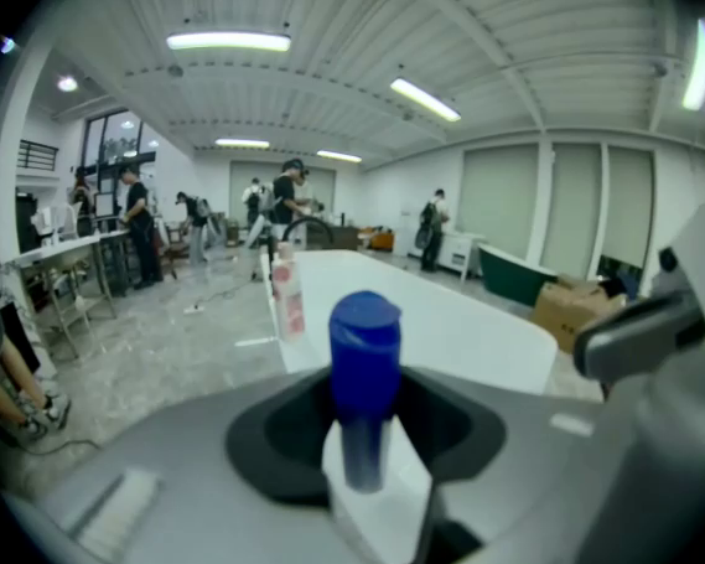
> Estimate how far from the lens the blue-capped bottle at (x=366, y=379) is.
It's about 0.08 metres away.
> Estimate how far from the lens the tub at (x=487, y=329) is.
It's about 0.48 metres away.
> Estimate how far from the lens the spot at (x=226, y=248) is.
It's about 4.25 metres away.
